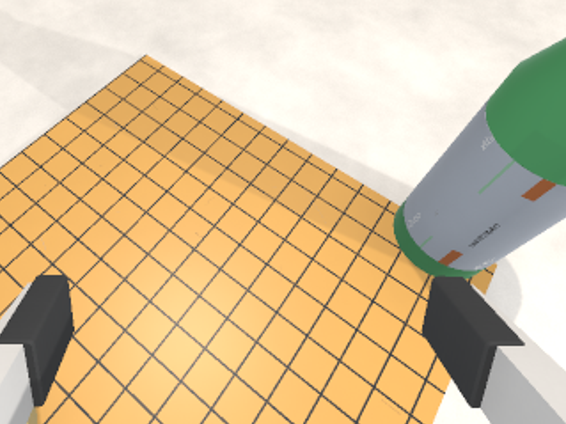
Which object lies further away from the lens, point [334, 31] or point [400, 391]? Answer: Depth comparison of point [334, 31] and point [400, 391]: the farther is point [334, 31].
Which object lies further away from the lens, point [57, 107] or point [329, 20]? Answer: Depth comparison of point [57, 107] and point [329, 20]: the farther is point [329, 20].
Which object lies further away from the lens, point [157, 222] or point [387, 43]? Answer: Depth comparison of point [157, 222] and point [387, 43]: the farther is point [387, 43].
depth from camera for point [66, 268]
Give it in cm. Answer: From where the picture was taken, point [66, 268] is about 21.1 cm away.
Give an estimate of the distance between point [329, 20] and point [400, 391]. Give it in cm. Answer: Between point [329, 20] and point [400, 391], the distance is 26.2 cm.
